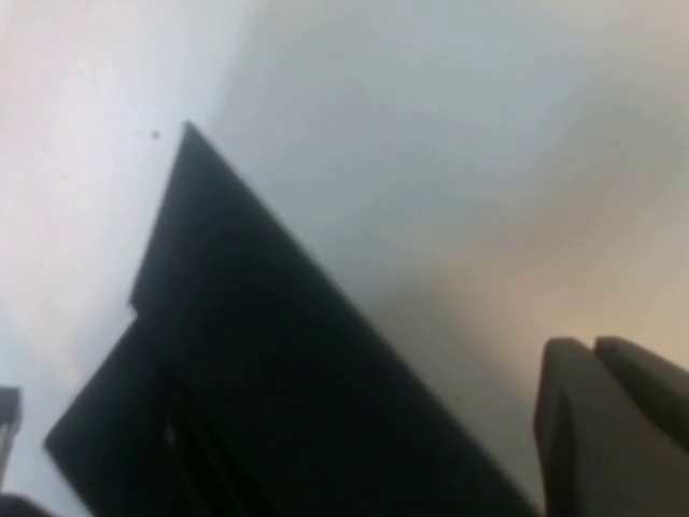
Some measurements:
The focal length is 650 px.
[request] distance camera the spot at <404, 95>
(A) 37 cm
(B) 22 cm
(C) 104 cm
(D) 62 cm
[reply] (B) 22 cm
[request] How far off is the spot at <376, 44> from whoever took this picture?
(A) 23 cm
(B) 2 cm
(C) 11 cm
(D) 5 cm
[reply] (A) 23 cm
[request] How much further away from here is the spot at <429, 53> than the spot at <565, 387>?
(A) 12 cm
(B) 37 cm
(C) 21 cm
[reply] (A) 12 cm
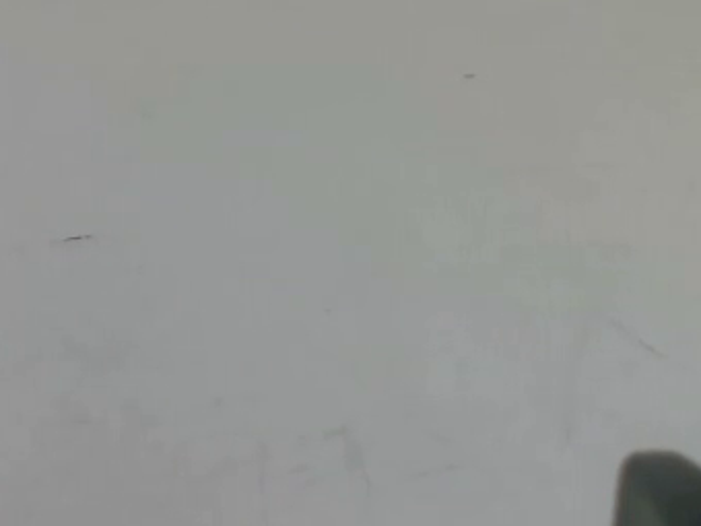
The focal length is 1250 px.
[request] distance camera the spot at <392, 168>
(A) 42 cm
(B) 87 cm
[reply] (A) 42 cm
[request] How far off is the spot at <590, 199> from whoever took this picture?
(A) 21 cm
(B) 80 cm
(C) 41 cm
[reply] (C) 41 cm
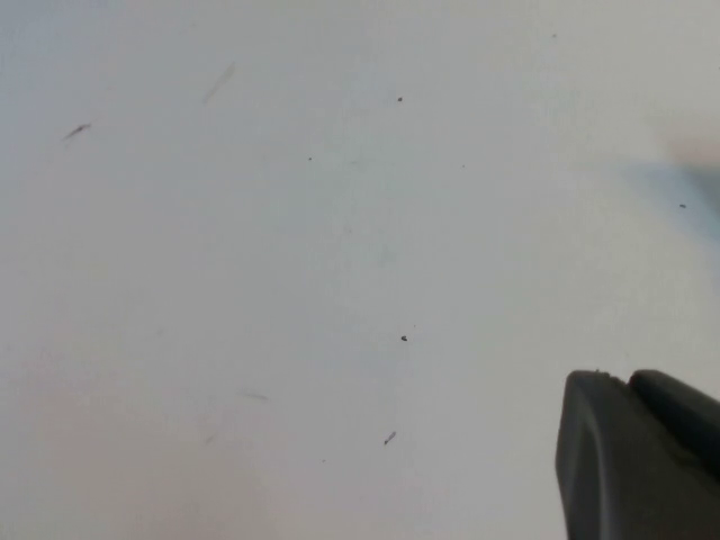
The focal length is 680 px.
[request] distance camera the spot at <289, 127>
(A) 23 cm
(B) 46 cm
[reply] (B) 46 cm
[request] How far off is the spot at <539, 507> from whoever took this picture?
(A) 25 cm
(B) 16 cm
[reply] (A) 25 cm
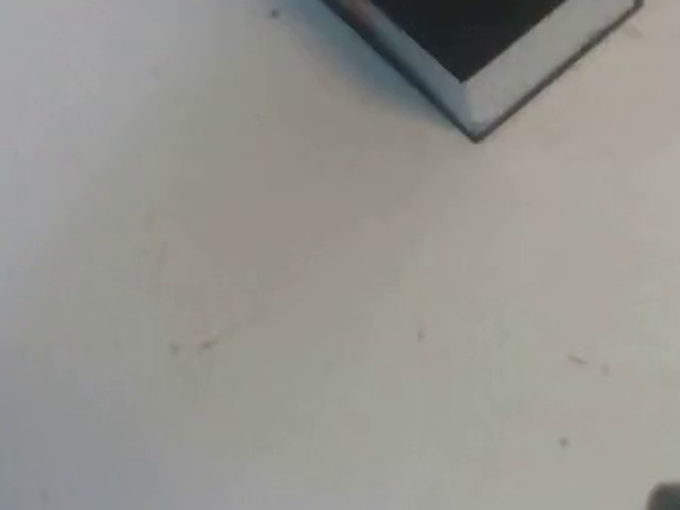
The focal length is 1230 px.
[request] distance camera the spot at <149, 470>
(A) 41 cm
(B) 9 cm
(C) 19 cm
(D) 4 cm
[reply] (A) 41 cm
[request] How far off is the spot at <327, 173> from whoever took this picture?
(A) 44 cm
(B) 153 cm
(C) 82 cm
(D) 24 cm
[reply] (A) 44 cm
